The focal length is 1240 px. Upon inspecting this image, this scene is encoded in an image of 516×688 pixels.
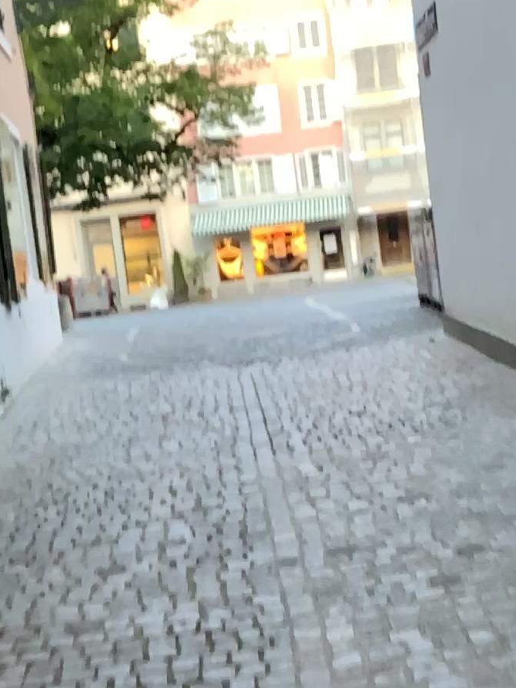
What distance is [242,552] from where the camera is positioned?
466 centimetres

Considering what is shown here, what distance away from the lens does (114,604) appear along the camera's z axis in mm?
4165

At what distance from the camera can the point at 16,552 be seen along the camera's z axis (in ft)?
16.2

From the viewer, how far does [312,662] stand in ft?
11.3

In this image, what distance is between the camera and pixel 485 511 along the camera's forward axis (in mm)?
4609

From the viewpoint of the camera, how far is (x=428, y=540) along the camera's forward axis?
442 centimetres

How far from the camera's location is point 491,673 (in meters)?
3.20
